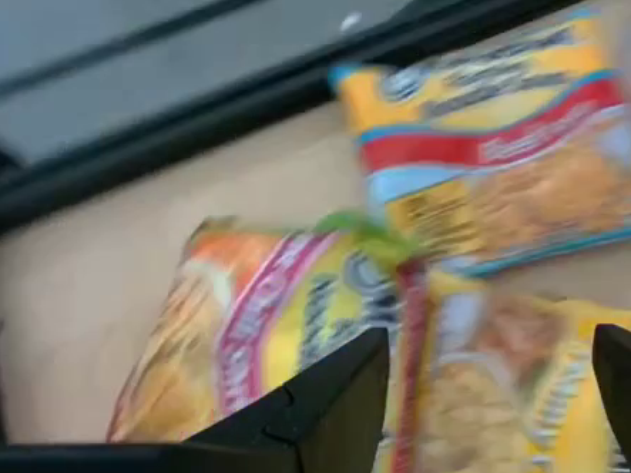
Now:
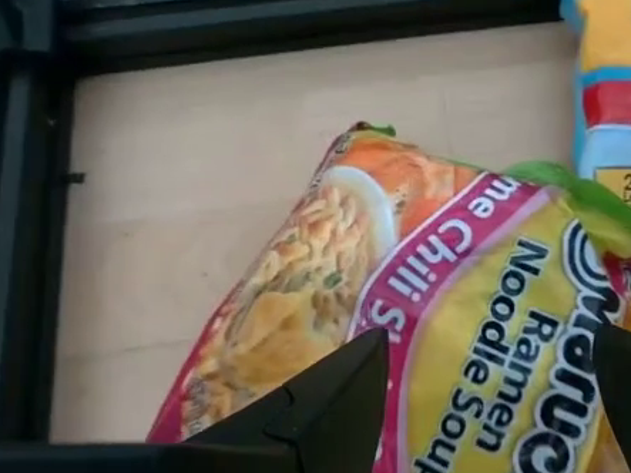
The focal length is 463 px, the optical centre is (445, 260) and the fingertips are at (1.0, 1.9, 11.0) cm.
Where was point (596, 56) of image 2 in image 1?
[359, 124]
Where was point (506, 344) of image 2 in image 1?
[318, 352]
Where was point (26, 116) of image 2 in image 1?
out of view
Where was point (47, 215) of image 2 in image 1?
out of view
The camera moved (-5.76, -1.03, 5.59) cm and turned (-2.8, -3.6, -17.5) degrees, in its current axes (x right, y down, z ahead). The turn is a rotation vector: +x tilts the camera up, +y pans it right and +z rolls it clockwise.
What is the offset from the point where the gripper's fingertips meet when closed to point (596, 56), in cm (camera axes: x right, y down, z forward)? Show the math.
Same point in image 1: (359, 124)
Lens distortion: small
With the camera's turn undone = (359, 124) rotated by (2.8, 3.6, 17.5) degrees = (436, 85)
Parallax in x = 436 − 596 = -160 px
Pixels from centre = 436 − 445 = -9 px
Depth = (focal length × move right − pixels from centre × move ahead) / parallax = (463 × (-5.76) − (-9) × 5.59) / (-160) = (-2666.88 − (-50.31)) / (-160) = -2616.57 / (-160) = 16.4 cm
Right of the camera = (x − centre x) × depth / focal length = (596 − 445) × 16.4 / 463 = 5.3 cm
Down from the camera = (y − centre y) × depth / focal length = (56 − 260) × 16.4 / 463 = -7.2 cm
Offset = (right, down, depth) − fingertips = (5.3, -7.2, 16.4) − (1.0, 1.9, 11.0) = (4.3, -9.1, 5.4) cm
If I closed now, would that point be between the fingertips? no
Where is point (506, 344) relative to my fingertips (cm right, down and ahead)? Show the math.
Same point in image 1: (318, 352)
Lens distortion: small
With the camera's turn undone = (318, 352) rotated by (2.8, 3.6, 17.5) degrees = (331, 291)
Parallax in x = 331 − 506 = -175 px
Pixels from centre = 331 − 445 = -114 px
Depth = (focal length × move right − pixels from centre × move ahead) / parallax = (463 × (-5.76) − (-114) × 5.59) / (-175) = (-2666.88 − (-637.26)) / (-175) = -2029.62 / (-175) = 11.6 cm
Right of the camera = (x − centre x) × depth / focal length = (506 − 445) × 11.6 / 463 = 1.5 cm
Down from the camera = (y − centre y) × depth / focal length = (344 − 260) × 11.6 / 463 = 2.1 cm
Offset = (right, down, depth) − fingertips = (1.5, 2.1, 11.6) − (1.0, 1.9, 11.0) = (0.5, 0.2, 0.6) cm
If I closed now, would that point be between the fingertips? maybe
